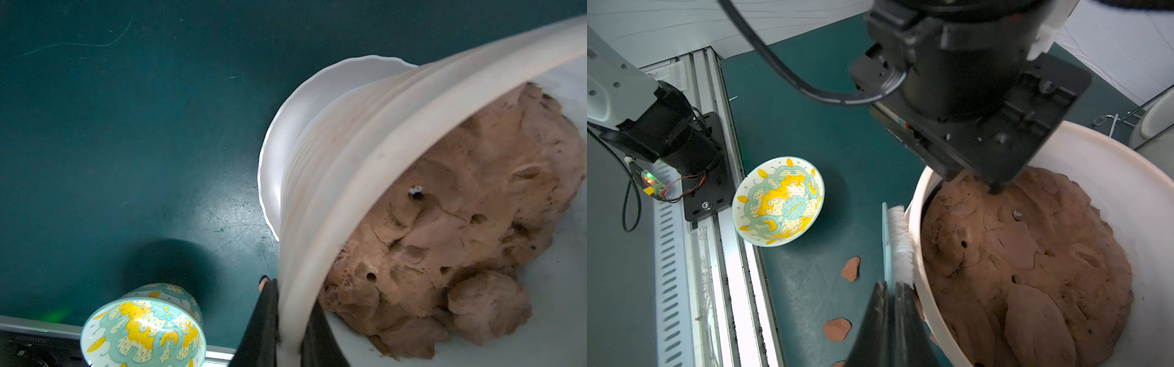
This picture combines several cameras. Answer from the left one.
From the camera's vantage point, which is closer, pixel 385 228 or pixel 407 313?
pixel 385 228

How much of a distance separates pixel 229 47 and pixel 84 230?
250mm

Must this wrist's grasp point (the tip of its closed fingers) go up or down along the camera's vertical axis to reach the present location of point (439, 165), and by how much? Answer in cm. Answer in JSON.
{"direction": "up", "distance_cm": 5.7}

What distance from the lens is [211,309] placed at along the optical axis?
279 millimetres

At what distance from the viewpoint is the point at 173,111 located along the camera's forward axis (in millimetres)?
202

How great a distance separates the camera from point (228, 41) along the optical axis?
18.9 centimetres

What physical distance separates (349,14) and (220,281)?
0.310m

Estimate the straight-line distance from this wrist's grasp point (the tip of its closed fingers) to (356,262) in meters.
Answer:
0.045

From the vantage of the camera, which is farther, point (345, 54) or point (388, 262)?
point (345, 54)

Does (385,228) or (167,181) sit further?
(167,181)

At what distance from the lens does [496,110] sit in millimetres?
95

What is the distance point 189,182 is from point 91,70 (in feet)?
0.415

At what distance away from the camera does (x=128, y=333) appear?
26.0 centimetres

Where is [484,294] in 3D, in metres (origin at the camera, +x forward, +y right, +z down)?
(0.122, 0.116, 0.064)

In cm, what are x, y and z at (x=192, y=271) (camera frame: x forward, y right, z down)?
(25.6, -12.3, 10.8)

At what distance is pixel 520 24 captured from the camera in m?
0.199

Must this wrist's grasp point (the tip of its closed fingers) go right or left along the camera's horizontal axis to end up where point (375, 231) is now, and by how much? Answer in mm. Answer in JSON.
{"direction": "right", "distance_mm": 46}

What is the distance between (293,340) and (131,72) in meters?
0.240

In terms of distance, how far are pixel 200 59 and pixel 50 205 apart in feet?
0.735

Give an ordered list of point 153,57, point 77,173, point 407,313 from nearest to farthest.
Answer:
point 407,313, point 153,57, point 77,173

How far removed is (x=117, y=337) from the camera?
251 millimetres

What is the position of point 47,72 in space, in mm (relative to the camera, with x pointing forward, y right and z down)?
(187, -222, -91)

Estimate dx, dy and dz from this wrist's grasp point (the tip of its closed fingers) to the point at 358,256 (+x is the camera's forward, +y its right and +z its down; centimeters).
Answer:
(2.2, 3.9, -0.9)

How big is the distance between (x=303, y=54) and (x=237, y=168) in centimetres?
12.5

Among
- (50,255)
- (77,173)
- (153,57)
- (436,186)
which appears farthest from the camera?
(50,255)

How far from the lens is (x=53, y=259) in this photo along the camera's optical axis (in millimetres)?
244

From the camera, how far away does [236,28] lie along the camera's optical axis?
0.611 ft
